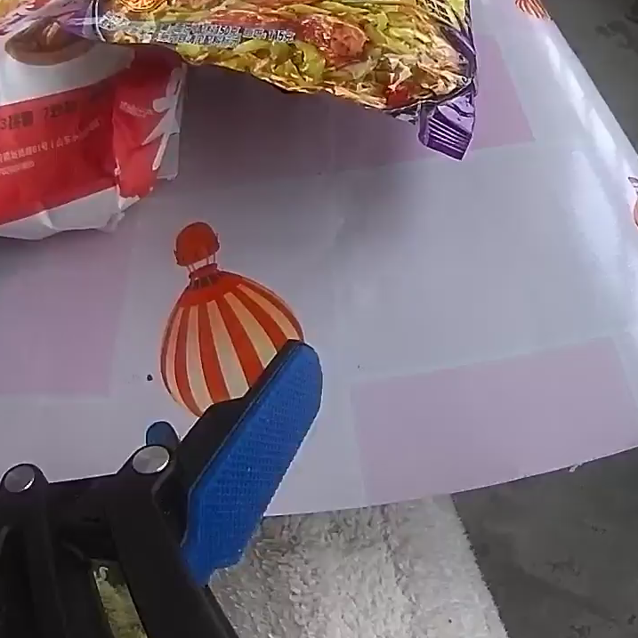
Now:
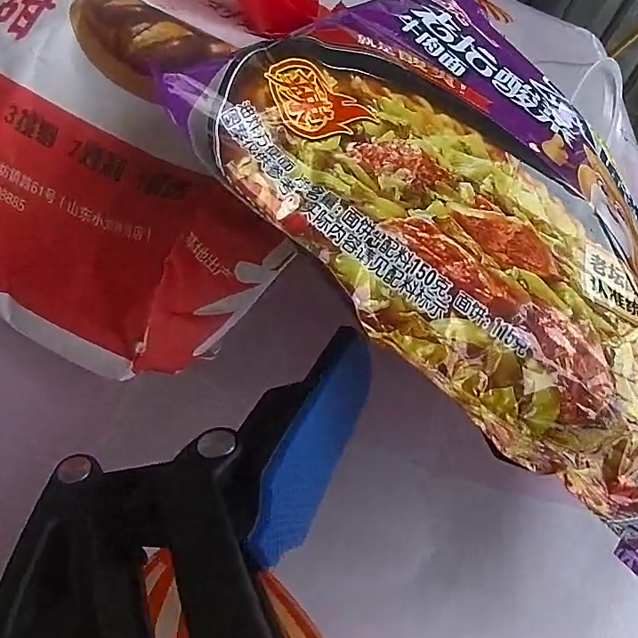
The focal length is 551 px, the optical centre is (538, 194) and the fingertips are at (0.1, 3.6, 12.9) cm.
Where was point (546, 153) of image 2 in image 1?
out of view
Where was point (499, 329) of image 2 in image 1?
[272, 35]
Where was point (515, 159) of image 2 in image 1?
out of view
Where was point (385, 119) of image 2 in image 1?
out of view
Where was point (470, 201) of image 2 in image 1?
out of view
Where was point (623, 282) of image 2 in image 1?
out of view
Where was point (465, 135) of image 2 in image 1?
out of view
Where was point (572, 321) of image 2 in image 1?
[330, 15]
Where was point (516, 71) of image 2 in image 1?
out of view
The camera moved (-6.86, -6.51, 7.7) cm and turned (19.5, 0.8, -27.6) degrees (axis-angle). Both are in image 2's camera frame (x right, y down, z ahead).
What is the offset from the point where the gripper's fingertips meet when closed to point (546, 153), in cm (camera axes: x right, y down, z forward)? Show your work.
Same point in image 1: out of view, so can't triangulate
Depth ~ 18.2 cm
Right of the camera = (x - centre x) * depth / focal length = (546 - 538) * 18.2 / 551 = 0.3 cm
Down from the camera = (y - centre y) * depth / focal length = (153 - 194) * 18.2 / 551 = -1.4 cm
Offset = (right, down, depth) - fingertips = (0.3, -1.4, 18.2) - (0.1, 3.6, 12.9) = (0.2, -5.0, 5.3) cm
Between the fingers? no
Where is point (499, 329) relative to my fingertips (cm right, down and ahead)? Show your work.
Same point in image 1: (272, 35)
Lens distortion: too large to triangulate
Depth ~ 11.6 cm
Right of the camera = (x - centre x) * depth / focal length = (499 - 538) * 11.6 / 551 = -0.8 cm
Down from the camera = (y - centre y) * depth / focal length = (329 - 194) * 11.6 / 551 = 2.8 cm
Offset = (right, down, depth) - fingertips = (-0.8, 2.8, 11.6) - (0.1, 3.6, 12.9) = (-0.9, -0.8, -1.3) cm
Between the fingers? maybe
